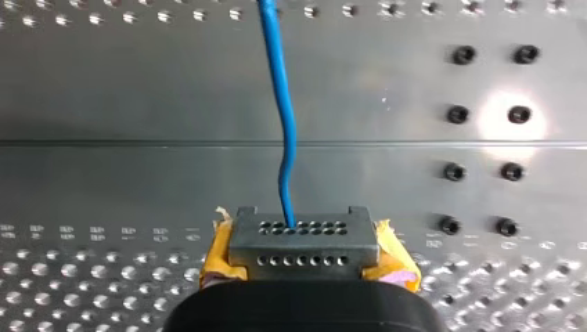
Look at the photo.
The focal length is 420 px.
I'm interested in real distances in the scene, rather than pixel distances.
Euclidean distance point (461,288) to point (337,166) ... 10 centimetres
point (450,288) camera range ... 24 centimetres
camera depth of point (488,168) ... 22 centimetres
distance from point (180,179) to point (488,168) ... 17 centimetres
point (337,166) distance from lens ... 23 centimetres
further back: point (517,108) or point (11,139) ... point (11,139)
